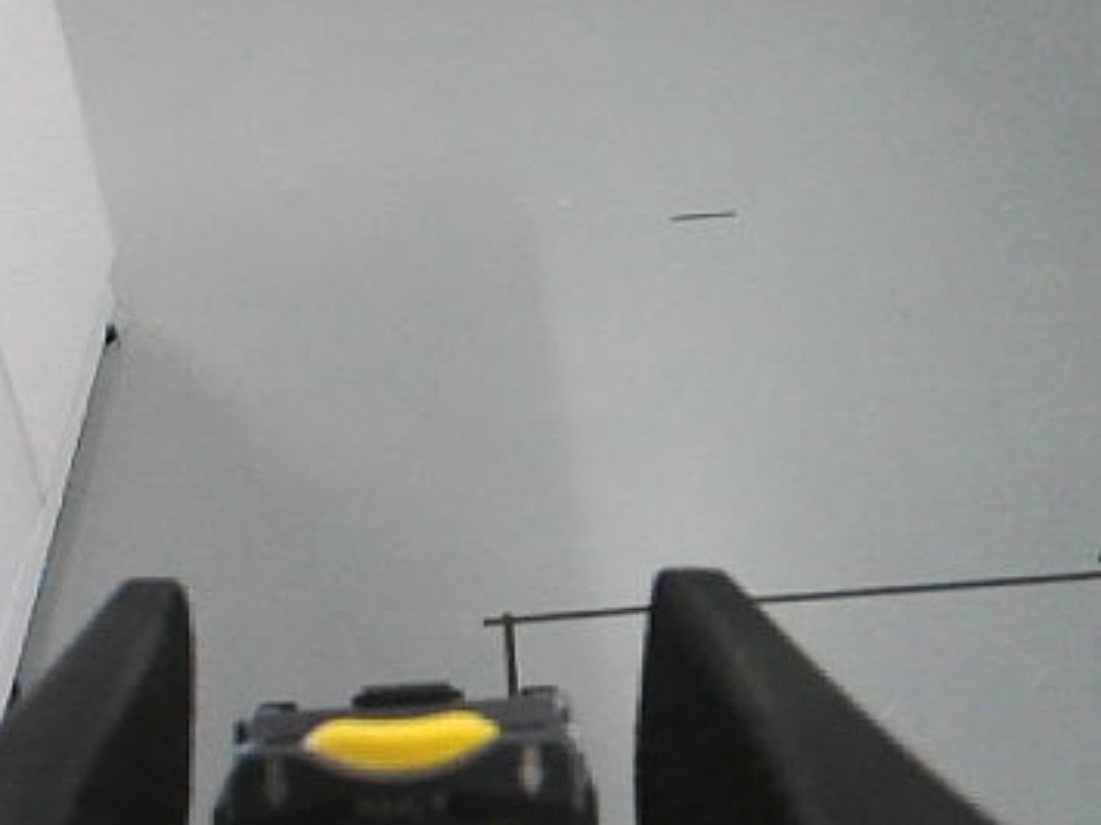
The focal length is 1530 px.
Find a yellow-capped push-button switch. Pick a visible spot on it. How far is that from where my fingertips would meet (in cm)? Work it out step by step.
Where the fingertips would meet: pixel (425, 679), depth: about 12.0 cm
Yellow-capped push-button switch: pixel (414, 742), depth: about 11.3 cm
Ahead = object depth - fingertip depth = 11.3 - 12.0 = -0.7 cm
Right of the fingertips: about -0.1 cm
Down from the fingertips: about 0.3 cm
Distance = sqrt(ahead^2 + right^2 + down^2) = sqrt((-0.7)^2 + (-0.1)^2 + 0.3^2) = 0.8 cm
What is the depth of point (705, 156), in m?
2.278
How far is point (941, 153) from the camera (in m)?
2.209
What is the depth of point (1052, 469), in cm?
163.9
